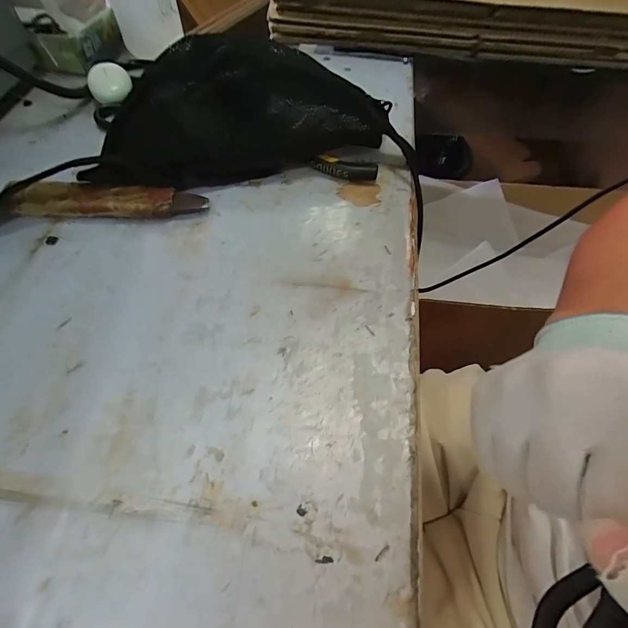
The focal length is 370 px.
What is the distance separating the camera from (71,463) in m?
0.237

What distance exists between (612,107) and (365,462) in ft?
3.895

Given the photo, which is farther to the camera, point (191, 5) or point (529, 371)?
point (191, 5)

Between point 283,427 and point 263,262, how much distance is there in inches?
5.78

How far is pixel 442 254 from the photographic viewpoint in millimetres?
880

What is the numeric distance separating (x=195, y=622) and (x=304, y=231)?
28.9 cm

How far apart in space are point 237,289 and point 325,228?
0.332ft

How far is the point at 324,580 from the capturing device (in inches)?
8.28

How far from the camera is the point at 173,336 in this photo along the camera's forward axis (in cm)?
29.1

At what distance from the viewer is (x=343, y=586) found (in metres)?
0.210

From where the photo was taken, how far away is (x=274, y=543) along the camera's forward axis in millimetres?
218

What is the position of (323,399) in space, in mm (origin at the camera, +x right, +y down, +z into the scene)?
(7, 61, 265)

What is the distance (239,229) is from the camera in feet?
1.147

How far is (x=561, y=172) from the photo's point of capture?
3.601ft

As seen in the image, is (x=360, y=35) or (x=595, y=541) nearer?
(x=595, y=541)

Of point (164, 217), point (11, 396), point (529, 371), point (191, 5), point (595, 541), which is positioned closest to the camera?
point (595, 541)

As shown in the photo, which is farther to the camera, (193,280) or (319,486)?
(193,280)

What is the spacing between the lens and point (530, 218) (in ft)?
2.651

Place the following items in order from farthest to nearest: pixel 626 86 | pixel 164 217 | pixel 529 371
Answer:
pixel 626 86
pixel 164 217
pixel 529 371

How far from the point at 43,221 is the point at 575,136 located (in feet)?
4.006

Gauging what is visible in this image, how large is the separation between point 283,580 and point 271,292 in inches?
7.84

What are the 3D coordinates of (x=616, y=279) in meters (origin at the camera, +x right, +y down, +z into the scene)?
(0.211, -0.024, 0.258)

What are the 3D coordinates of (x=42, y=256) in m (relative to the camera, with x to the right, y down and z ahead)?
(-0.237, -0.050, 0.323)
